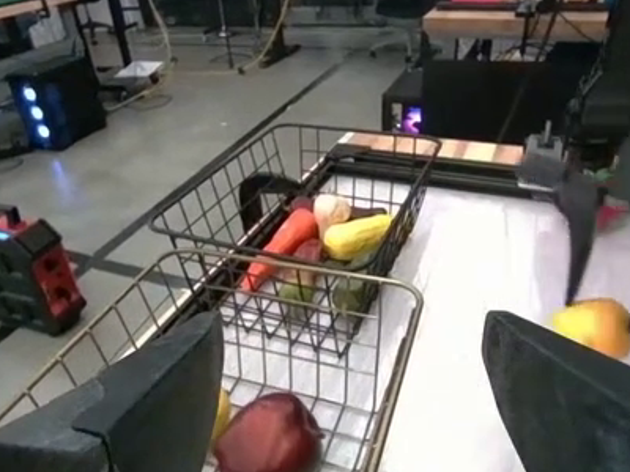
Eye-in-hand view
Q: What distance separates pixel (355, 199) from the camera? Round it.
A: 75 centimeters
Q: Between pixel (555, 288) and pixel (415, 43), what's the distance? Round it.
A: 468 centimeters
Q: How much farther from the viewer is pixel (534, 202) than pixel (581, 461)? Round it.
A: 63 centimeters
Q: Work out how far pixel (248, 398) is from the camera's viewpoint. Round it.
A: 45 centimeters
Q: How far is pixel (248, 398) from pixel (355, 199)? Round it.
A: 38 centimeters
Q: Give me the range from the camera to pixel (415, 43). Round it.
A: 480 centimeters
